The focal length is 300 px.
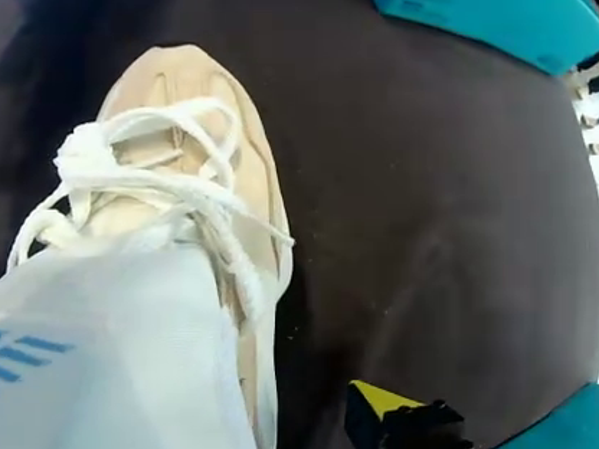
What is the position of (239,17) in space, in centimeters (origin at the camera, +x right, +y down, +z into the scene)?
(-4.2, -16.9, 20.0)

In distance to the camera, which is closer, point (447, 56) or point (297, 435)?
point (297, 435)

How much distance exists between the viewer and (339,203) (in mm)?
188

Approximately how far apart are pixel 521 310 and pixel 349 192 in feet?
0.62

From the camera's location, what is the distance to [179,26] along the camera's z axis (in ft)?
0.63

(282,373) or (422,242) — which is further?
(422,242)

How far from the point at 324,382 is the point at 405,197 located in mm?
132

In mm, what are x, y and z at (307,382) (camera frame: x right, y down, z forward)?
(6, 96, 169)

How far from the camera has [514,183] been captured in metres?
0.22

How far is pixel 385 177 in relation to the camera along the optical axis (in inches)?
7.74

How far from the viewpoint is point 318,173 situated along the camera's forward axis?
18.9 centimetres

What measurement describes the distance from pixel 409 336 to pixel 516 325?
0.12 meters

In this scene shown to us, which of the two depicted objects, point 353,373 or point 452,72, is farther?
point 452,72

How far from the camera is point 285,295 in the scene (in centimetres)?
17.4

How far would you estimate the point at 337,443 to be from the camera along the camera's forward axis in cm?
16.5

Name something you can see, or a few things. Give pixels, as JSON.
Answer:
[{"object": "laces", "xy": [147, 192]}, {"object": "tongue", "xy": [75, 409]}]

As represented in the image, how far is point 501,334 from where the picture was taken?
0.20 m

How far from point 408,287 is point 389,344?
0.04m
